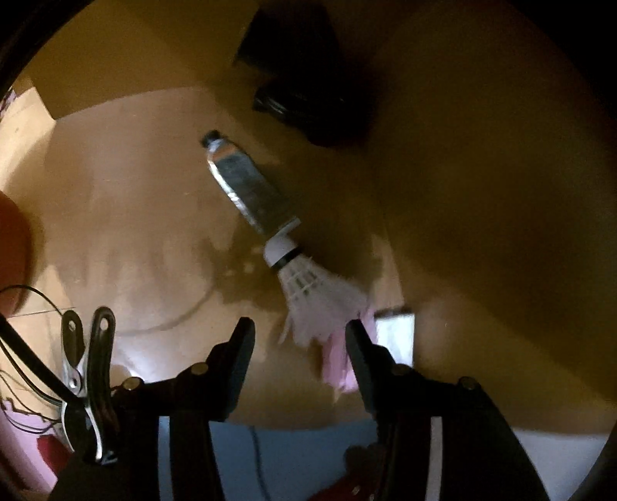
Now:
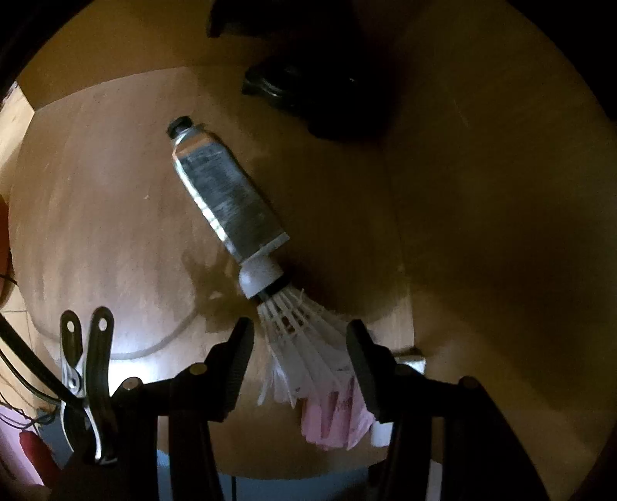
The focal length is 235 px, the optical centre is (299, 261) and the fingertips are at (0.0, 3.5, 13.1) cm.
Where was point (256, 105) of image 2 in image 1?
[264, 119]
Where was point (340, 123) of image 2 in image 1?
[331, 132]
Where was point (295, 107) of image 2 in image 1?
[296, 121]
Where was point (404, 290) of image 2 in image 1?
[391, 259]
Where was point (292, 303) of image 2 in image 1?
[303, 268]
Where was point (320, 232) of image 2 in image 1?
[322, 216]
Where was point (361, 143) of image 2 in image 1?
[348, 146]
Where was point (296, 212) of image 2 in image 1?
[302, 202]
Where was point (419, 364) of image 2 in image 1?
[409, 319]
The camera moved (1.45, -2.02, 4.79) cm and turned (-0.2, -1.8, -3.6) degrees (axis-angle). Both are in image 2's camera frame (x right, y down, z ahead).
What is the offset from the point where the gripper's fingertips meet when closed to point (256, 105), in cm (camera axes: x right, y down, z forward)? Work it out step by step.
In image 1: (264, 119)
Lens distortion: too large to triangulate
Estimated depth ≈ 15.1 cm
Right of the camera ≈ -3.4 cm
Down from the camera ≈ -12.1 cm
Offset = (right, down, depth) - fingertips = (-3.4, -12.1, 15.1) - (0.0, 3.5, 13.1) = (-3.4, -15.6, 2.0) cm
Is that point where the fingertips would close? no
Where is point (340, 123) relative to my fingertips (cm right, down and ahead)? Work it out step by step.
In image 1: (331, 132)
Lens distortion: too large to triangulate
Estimated depth ≈ 15.8 cm
Right of the camera ≈ 3.2 cm
Down from the camera ≈ -10.7 cm
Offset = (right, down, depth) - fingertips = (3.2, -10.7, 15.8) - (0.0, 3.5, 13.1) = (3.2, -14.2, 2.7) cm
Is that point where the fingertips would close? no
